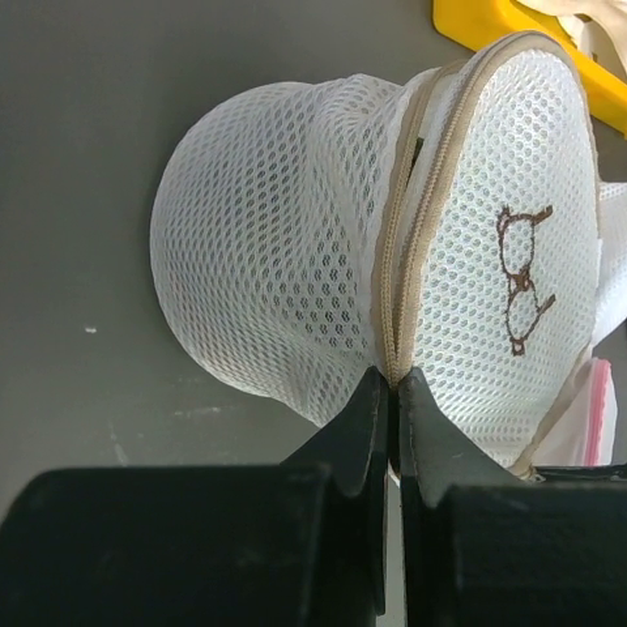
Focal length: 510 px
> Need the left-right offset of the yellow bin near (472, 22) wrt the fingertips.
4.8 centimeters right.
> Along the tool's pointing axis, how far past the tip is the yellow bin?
26.3 centimeters.
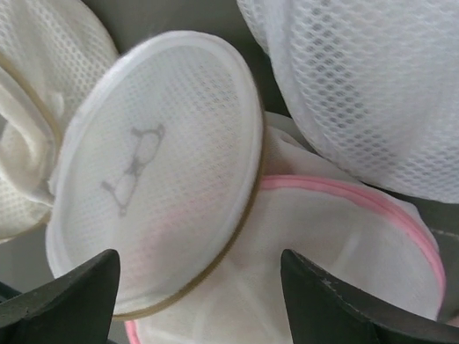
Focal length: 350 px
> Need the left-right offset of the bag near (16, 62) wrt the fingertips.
12.4 centimeters left.
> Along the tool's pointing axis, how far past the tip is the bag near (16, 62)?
14.3 centimeters.
